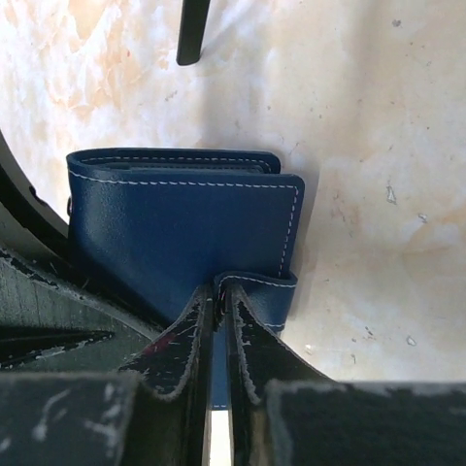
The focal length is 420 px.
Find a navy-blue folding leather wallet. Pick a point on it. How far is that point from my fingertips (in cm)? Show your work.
Where the fingertips would meet: pixel (221, 293), depth ≈ 14.9 cm
Navy-blue folding leather wallet: pixel (185, 213), depth ≈ 13.2 cm
Ahead = object depth − fingertip depth = 13.2 − 14.9 = -1.7 cm
Right of the fingertips ≈ -1.1 cm
Down from the fingertips ≈ -2.8 cm
Straight-line distance = √(ahead² + right² + down²) = √((-1.7)² + (-1.1)² + (-2.8)²) = 3.5 cm
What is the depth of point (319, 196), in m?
0.15
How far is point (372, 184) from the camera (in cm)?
13.3
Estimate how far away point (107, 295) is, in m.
0.14
